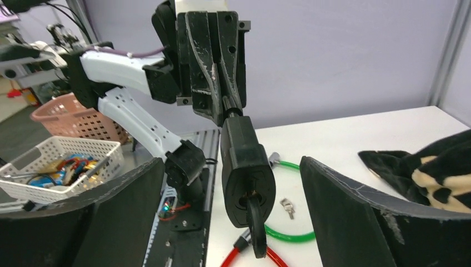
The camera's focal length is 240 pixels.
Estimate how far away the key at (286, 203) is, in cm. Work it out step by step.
Real size: about 3.9 cm
Edge pixels: (283, 198), (293, 213)
Size in the image = sqrt((293 - 283)^2 + (213 - 198)^2) = 18 px
Depth = focal length * real size / size in the image = 240 * 3.9 / 18 = 52.0 cm
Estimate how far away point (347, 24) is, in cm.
66.6
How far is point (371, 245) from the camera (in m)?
0.072
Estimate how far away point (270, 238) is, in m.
0.470
